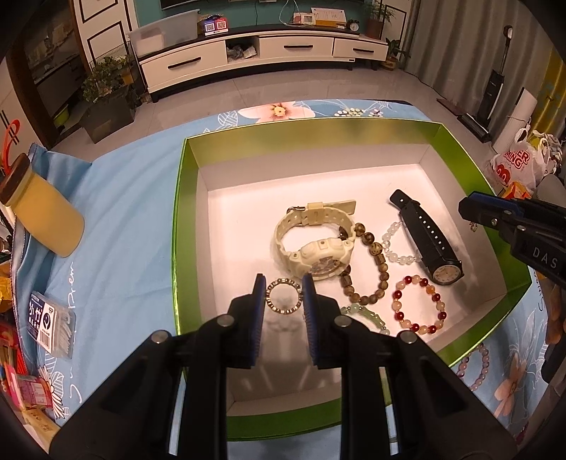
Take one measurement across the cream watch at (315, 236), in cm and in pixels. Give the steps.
Physical span ~ 6.3 cm
Edges: (314, 203), (318, 280)
Span in the image = sqrt((318 - 314)**2 + (280 - 203)**2) = 77 px
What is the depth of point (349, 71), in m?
1.51
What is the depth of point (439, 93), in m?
1.51
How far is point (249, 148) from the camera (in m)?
0.18
